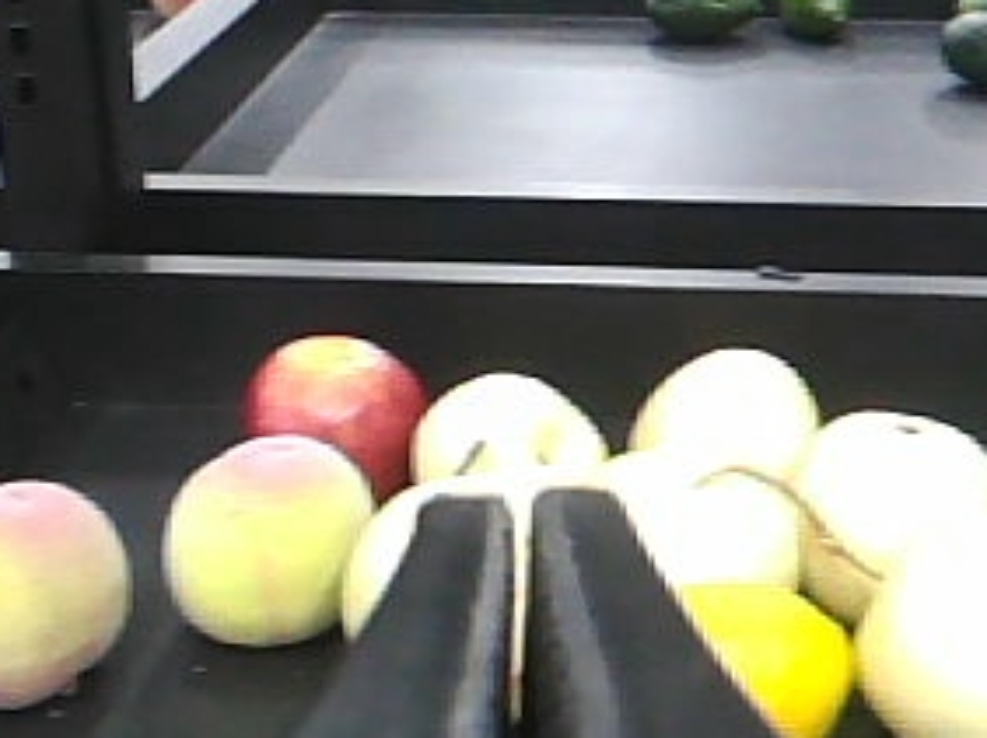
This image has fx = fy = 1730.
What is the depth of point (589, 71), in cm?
136.9
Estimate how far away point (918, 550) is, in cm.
56.0
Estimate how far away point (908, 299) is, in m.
0.76
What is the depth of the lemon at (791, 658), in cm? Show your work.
Physical span ≈ 5.1 cm
Endpoints: (729, 584), (839, 716)
Apparent span = sqrt((839 - 729)^2 + (716 - 584)^2) = 172 px
Distance = focal length * physical span / apparent span = 1730 * 5.1 / 172 = 51.3 cm
